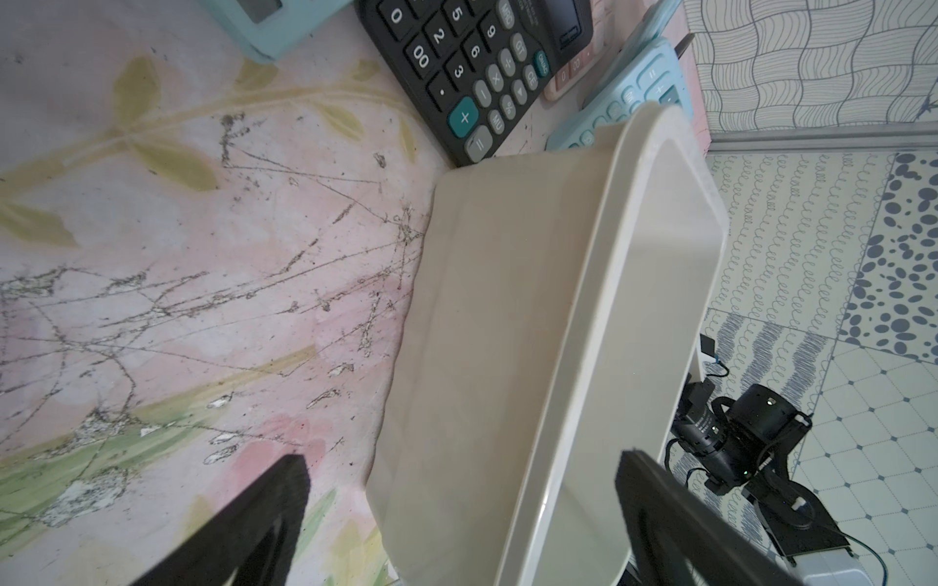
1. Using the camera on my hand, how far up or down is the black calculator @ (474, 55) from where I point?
4.6 inches up
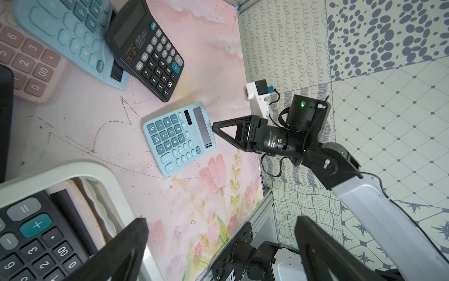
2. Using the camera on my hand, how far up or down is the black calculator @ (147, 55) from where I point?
3.3 inches up
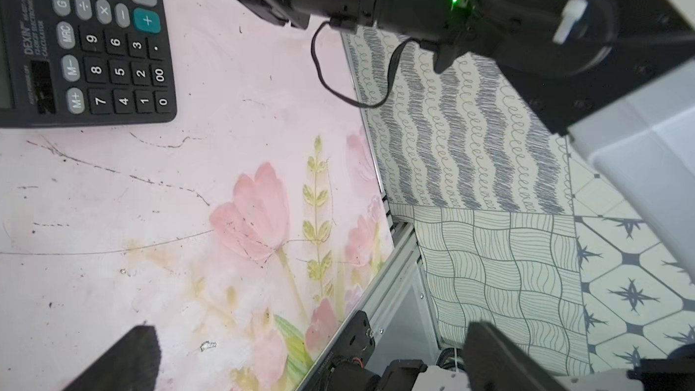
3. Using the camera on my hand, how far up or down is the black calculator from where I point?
2.4 inches up
